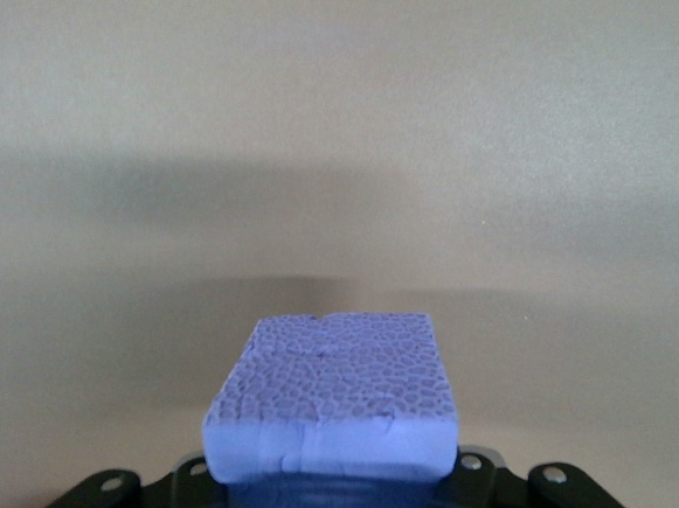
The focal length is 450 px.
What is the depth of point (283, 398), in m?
0.108
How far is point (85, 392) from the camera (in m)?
0.233
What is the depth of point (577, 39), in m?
0.206
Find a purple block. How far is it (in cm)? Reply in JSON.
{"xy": [341, 392], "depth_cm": 11.1}
